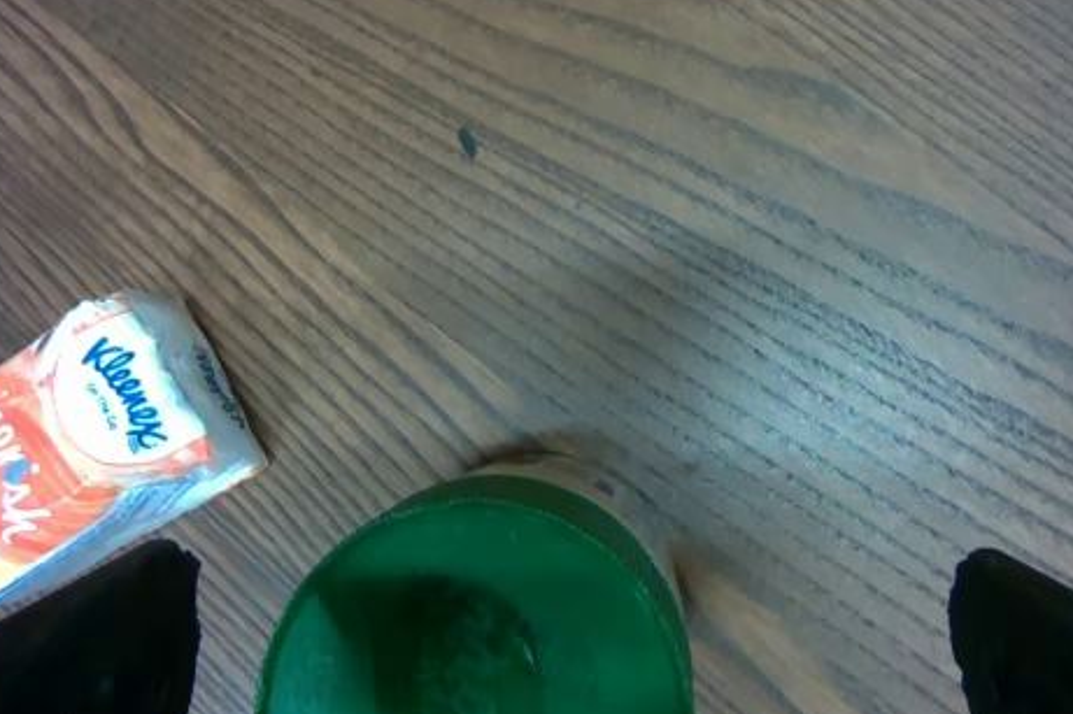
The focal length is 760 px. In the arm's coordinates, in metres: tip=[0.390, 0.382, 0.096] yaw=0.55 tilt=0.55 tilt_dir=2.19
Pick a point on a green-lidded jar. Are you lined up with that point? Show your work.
Green-lidded jar: pixel (482, 617)
Where the gripper would land: (594, 559)
Offset right in the picture ≈ -0.017 m
Offset up in the picture ≈ -0.008 m
Picture right, in the arm's axes = (cos(yaw), sin(yaw)) = (cos(0.55), sin(0.55)) = (0.853, 0.523)
Picture up, in the arm's axes = (-sin(yaw), cos(yaw)) = (-0.523, 0.853)
Move = offset right · picture right + offset up · picture up = -0.017 · (0.853, 0.523) + (-0.008) · (-0.523, 0.853) = (-0.010, -0.016) m
Goal = tip + move = (0.390, 0.382) + (-0.010, -0.016) = (0.380, 0.366) m
Length of the move = √((-0.010)² + (-0.016)²) = 0.019 m
Lined up (within 0.02 m)? 0.019 < 0.02, so yes
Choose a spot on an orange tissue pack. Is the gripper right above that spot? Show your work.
Orange tissue pack: pixel (52, 459)
Where the gripper would land: (594, 559)
Offset right in the picture ≈ -0.126 m
Offset up in the picture ≈ 0.008 m
Picture right, in the arm's axes = (cos(yaw), sin(yaw)) = (cos(0.55), sin(0.55)) = (0.853, 0.523)
Picture up, in the arm's axes = (-sin(yaw), cos(yaw)) = (-0.523, 0.853)
Move = offset right · picture right + offset up · picture up = -0.126 · (0.853, 0.523) + 0.008 · (-0.523, 0.853) = (-0.112, -0.059) m
Goal = tip + move = (0.390, 0.382) + (-0.112, -0.059) = (0.278, 0.323) m
Length of the move = √((-0.112)² + (-0.059)²) = 0.127 m
Lined up (within 0.02 m)? 0.127 ≥ 0.02, so no
